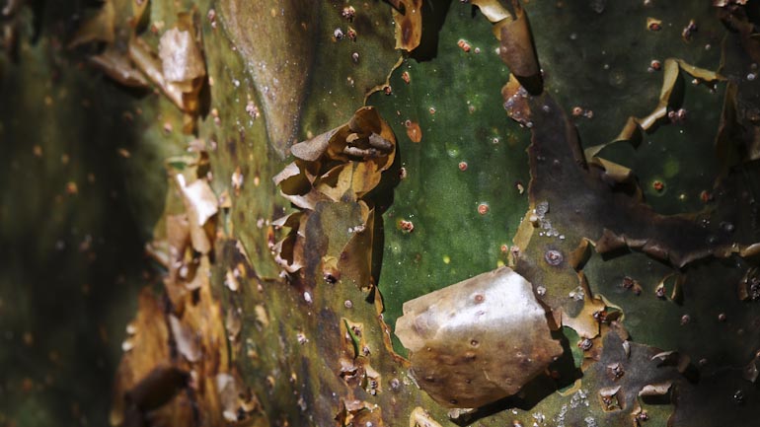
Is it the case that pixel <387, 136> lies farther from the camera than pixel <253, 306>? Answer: No
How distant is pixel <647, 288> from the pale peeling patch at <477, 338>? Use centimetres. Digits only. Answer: 6.0
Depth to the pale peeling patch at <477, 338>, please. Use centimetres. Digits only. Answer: 46.8
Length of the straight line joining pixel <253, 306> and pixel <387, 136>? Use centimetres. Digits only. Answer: 12.4
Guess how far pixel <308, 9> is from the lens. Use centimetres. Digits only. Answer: 50.4
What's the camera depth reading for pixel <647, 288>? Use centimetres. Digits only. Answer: 46.2
